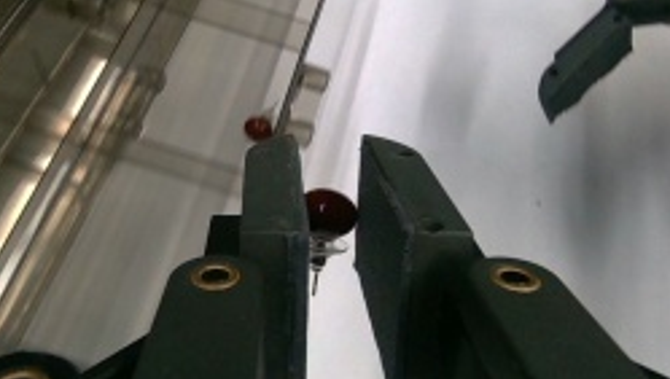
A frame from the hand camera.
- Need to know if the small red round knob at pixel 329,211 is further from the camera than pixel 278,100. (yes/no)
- No.
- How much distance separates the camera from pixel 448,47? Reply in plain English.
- The camera depth at pixel 448,47 is 30 centimeters.
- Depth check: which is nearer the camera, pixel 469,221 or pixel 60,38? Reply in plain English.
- Of pixel 469,221 and pixel 60,38, nearest the camera position is pixel 60,38.
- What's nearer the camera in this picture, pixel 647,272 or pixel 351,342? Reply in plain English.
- In the depth comparison of pixel 647,272 and pixel 351,342, the closer one is pixel 351,342.
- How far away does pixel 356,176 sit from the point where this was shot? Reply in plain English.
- The camera sees pixel 356,176 at a depth of 26 centimeters.
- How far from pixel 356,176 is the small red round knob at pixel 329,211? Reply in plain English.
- distance from the small red round knob at pixel 329,211 to pixel 356,176 is roughly 16 centimeters
